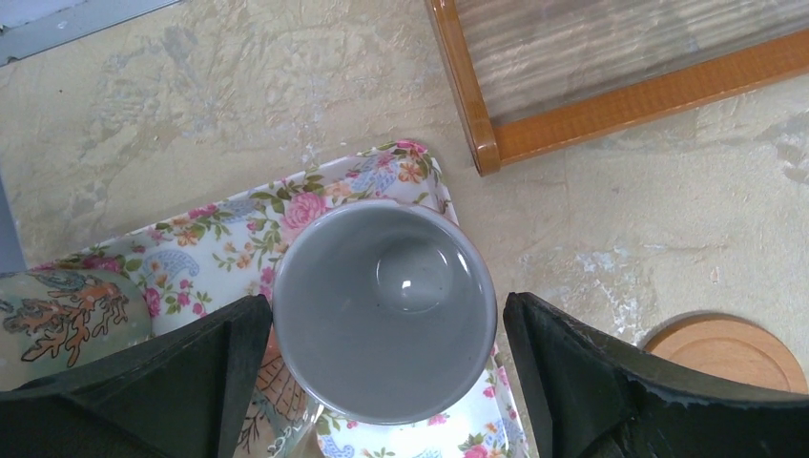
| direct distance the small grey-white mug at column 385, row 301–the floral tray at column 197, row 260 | 0.14 metres. |
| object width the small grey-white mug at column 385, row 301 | 0.08 metres. |
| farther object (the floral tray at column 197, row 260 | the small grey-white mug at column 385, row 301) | The floral tray. |
